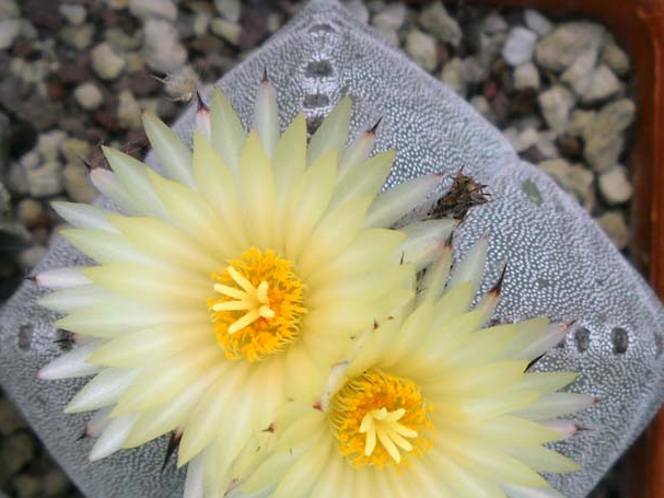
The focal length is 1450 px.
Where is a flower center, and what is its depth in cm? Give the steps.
Location: (256, 305)
Edge pixels: (246, 358), (267, 251)
Span in the image = √((267 − 246)² + (358 − 251)²) = 109 px
True span ≈ 1.4 cm
Distance from the camera = focal length × true span / span in the image = 1450 × 1.4 / 109 = 18.6 cm
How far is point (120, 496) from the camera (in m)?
0.236
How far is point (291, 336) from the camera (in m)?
0.179
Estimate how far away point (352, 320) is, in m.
0.169
